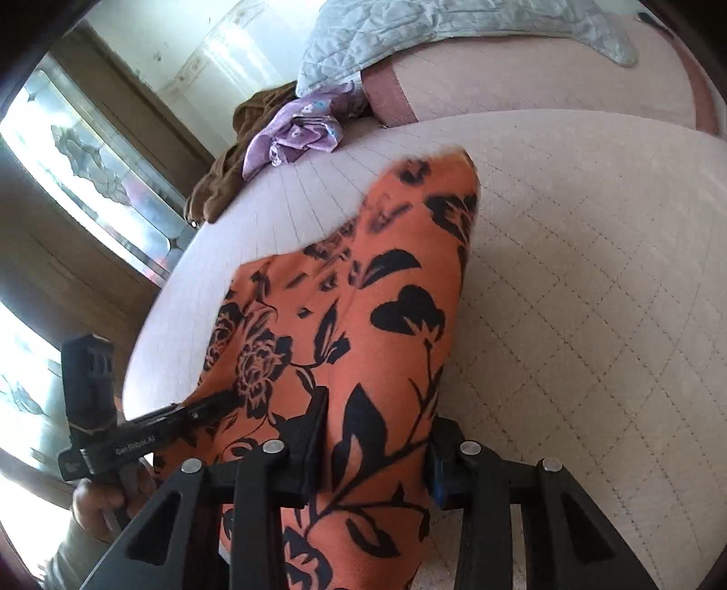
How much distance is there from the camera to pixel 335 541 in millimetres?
65

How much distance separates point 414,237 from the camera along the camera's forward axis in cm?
10.9

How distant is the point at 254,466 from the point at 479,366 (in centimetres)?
14.8

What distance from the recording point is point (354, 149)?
44.6cm

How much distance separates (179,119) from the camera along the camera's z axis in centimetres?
74.2

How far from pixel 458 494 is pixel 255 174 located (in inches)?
29.50

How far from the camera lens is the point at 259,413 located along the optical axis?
0.174 metres

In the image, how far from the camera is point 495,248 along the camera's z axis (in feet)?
0.687

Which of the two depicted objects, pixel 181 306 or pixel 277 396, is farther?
pixel 181 306

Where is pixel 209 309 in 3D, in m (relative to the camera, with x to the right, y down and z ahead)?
(-0.238, -0.014, 0.371)

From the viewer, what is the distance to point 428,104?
0.405 metres

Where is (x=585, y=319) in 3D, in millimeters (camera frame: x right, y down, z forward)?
(146, 0, 147)

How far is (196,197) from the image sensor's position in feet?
2.064

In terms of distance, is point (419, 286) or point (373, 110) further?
point (373, 110)

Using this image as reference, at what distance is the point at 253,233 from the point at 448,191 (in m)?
0.399

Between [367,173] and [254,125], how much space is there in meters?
0.681

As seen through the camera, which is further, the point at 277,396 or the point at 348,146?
the point at 348,146
